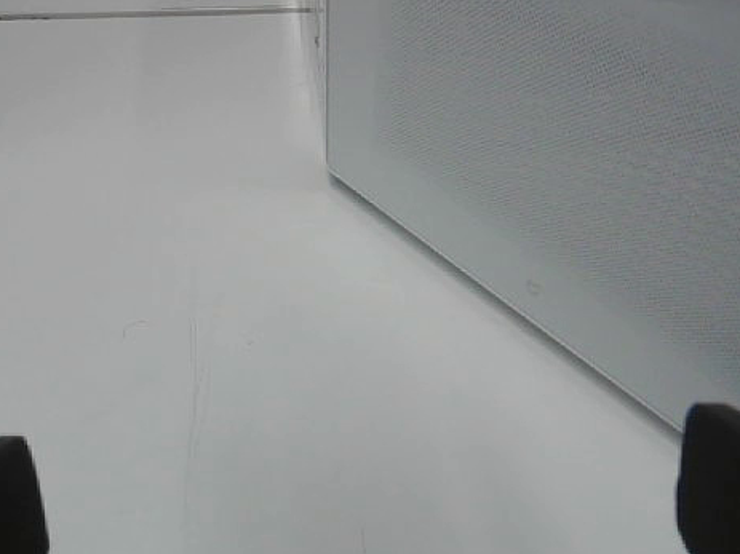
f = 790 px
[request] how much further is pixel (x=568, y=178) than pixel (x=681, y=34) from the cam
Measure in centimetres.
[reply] 7.9
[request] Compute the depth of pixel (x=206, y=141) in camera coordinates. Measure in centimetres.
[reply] 58.5
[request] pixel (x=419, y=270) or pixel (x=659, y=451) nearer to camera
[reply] pixel (x=659, y=451)
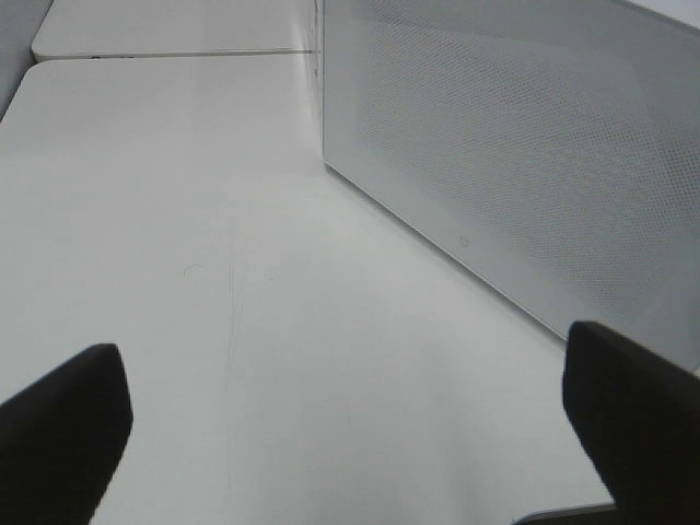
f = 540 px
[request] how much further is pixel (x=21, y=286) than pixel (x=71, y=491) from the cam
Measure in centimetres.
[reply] 35.2
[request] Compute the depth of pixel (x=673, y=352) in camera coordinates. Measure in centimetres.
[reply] 34.3
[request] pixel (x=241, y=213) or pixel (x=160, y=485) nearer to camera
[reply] pixel (x=160, y=485)
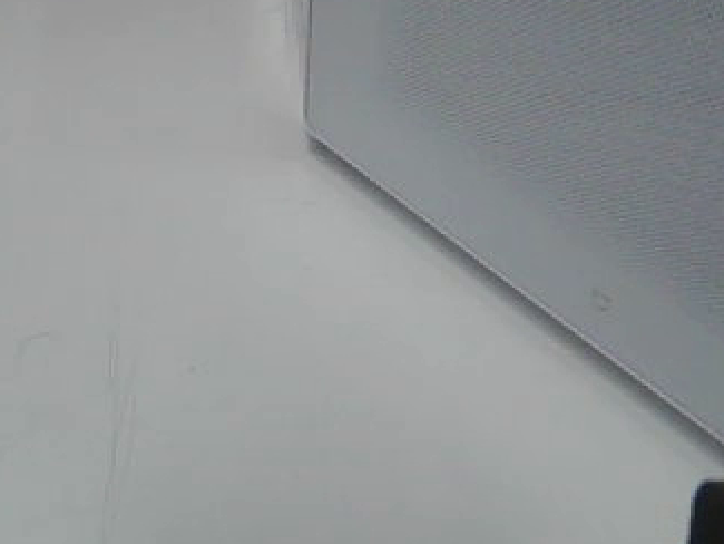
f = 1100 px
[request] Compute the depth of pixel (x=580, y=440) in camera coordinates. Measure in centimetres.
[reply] 43.5
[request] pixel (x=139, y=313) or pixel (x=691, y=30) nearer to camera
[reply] pixel (x=691, y=30)
